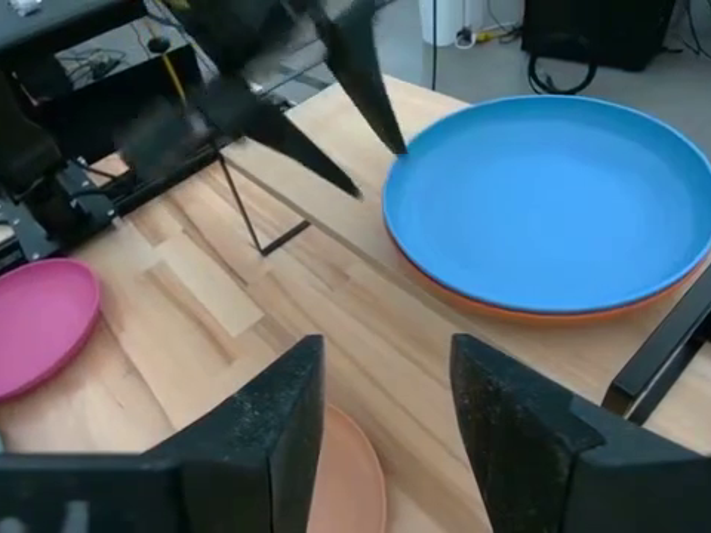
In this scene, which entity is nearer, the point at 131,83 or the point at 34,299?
the point at 34,299

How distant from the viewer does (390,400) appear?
1.415 feet

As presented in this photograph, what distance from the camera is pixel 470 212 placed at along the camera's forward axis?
1.079 ft

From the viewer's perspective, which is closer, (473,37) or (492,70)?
(492,70)

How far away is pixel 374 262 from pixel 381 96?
0.121 m

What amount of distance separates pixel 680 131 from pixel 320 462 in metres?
2.195

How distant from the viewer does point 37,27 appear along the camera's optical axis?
0.925 metres

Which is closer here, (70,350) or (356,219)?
(356,219)

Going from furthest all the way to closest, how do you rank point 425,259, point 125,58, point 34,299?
1. point 125,58
2. point 34,299
3. point 425,259

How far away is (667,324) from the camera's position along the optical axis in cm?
23.6

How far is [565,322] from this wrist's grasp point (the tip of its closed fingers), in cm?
18.0

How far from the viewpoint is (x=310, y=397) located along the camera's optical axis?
83mm

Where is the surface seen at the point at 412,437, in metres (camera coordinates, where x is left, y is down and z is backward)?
(-0.048, 0.145, -0.405)

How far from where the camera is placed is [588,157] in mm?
344

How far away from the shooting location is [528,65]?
99.50 inches

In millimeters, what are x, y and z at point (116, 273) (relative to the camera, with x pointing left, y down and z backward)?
(307, 9, -607)

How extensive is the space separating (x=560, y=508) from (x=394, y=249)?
0.943ft

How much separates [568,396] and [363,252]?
0.281 m

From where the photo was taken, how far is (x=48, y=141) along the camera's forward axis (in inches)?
22.73

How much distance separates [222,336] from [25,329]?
0.254 m

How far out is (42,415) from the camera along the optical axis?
477 mm

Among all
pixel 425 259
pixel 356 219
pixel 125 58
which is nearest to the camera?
pixel 425 259

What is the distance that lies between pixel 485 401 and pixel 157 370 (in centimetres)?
47.5

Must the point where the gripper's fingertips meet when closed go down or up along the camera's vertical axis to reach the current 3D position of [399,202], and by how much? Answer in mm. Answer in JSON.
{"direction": "up", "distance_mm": 64}

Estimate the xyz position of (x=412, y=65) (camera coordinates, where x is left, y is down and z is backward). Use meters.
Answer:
(-0.325, -1.145, -2.740)

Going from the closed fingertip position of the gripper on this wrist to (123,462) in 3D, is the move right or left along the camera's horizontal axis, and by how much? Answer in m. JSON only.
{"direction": "left", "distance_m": 0.026}

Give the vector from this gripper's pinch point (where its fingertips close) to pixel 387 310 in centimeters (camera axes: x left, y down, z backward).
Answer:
(-2.4, 2.6, -39.3)
